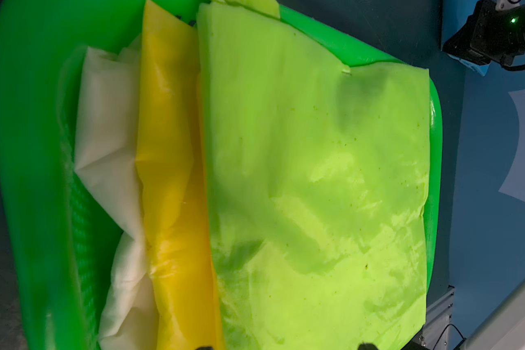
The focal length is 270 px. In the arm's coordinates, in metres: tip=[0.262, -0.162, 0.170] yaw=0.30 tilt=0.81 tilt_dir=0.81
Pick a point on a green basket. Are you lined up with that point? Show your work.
Green basket: pixel (28, 106)
Where the gripper would land if lowered straight down: (212, 280)
Offset right in the picture ≈ -0.061 m
Offset up in the picture ≈ 0.076 m
Picture right, in the arm's axes = (cos(yaw), sin(yaw)) = (cos(0.30), sin(0.30)) = (0.955, 0.296)
Picture up, in the arm's axes = (-sin(yaw), cos(yaw)) = (-0.296, 0.955)
Move = offset right × picture right + offset up × picture up = -0.061 × (0.955, 0.296) + 0.076 × (-0.296, 0.955) = (-0.081, 0.055) m
Goal = tip + move = (0.262, -0.162) + (-0.081, 0.055) = (0.181, -0.107) m
Distance to move = √((-0.081)² + 0.055²) = 0.098 m
Lined up (within 0.02 m)? 0.098 ≥ 0.02, so no
